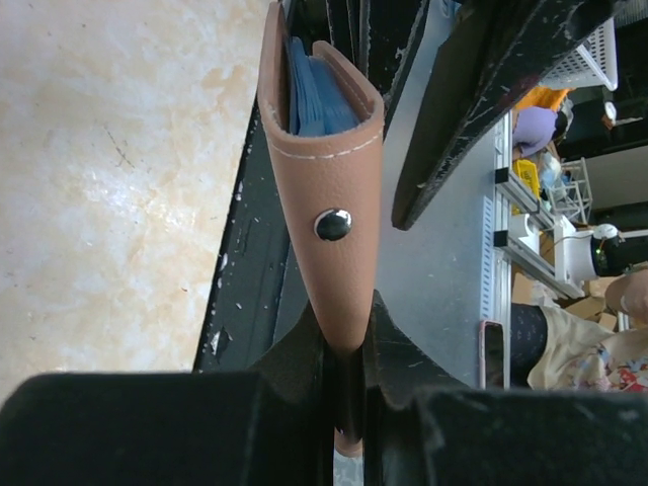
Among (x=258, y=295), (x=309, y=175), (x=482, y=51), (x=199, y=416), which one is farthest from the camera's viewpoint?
(x=258, y=295)

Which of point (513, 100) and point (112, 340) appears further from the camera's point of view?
point (112, 340)

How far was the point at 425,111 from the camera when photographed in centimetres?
13.2

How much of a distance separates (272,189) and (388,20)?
0.319m

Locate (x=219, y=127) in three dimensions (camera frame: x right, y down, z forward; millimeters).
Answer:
(-89, -99, 379)

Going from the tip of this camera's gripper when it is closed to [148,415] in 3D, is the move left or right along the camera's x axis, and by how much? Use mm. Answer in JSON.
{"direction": "left", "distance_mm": 22}

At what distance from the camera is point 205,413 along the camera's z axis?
4.0cm

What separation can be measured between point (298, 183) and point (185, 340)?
294 millimetres

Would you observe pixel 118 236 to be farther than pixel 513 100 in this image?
Yes

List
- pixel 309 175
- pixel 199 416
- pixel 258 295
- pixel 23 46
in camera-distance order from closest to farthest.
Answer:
1. pixel 199 416
2. pixel 309 175
3. pixel 23 46
4. pixel 258 295

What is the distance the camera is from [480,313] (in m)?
0.694

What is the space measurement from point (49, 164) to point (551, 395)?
1.054 ft

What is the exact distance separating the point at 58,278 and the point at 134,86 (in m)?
0.149

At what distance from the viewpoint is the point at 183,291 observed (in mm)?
339

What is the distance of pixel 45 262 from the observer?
276mm

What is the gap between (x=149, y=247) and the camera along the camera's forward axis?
0.324m

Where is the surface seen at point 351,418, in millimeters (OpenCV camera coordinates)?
(7, 43, 106)

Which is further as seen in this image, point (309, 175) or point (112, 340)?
point (112, 340)

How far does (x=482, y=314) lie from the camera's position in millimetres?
702

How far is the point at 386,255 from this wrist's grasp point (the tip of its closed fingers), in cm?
38.4

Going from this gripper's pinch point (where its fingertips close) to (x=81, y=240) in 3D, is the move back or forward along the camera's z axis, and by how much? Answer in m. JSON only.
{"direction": "forward", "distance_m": 0.143}

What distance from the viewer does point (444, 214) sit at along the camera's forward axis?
2.123ft

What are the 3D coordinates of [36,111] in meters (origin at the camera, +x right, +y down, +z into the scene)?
(-0.180, -0.082, 0.282)

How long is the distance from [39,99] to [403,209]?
26.3 cm

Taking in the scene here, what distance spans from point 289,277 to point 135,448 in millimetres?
379

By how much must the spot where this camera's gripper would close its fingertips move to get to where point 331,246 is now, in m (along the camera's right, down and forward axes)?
(-0.007, -0.019, -0.070)

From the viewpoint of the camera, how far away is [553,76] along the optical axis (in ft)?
2.491
